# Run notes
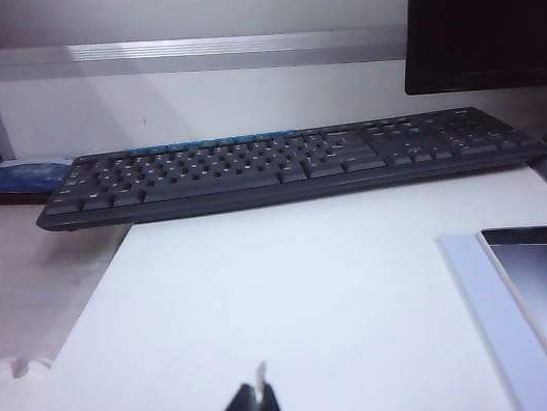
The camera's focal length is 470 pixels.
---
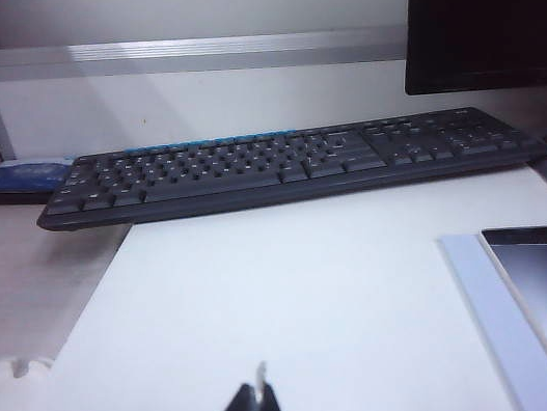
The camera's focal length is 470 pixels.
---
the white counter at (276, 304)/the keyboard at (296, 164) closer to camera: The white counter
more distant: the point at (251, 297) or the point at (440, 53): The point at (440, 53)
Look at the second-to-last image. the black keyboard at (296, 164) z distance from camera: 0.408 m
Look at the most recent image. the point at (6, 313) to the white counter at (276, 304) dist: 0.190 m
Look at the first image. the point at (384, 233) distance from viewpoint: 0.346 m
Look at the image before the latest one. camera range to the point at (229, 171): 0.407 m
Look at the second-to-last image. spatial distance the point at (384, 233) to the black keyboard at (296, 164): 0.105 m
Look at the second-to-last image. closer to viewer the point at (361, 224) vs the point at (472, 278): The point at (472, 278)
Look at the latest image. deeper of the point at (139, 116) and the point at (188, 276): The point at (139, 116)
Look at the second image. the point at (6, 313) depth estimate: 0.335 m
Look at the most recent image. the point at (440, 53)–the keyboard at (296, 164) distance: 0.146 m
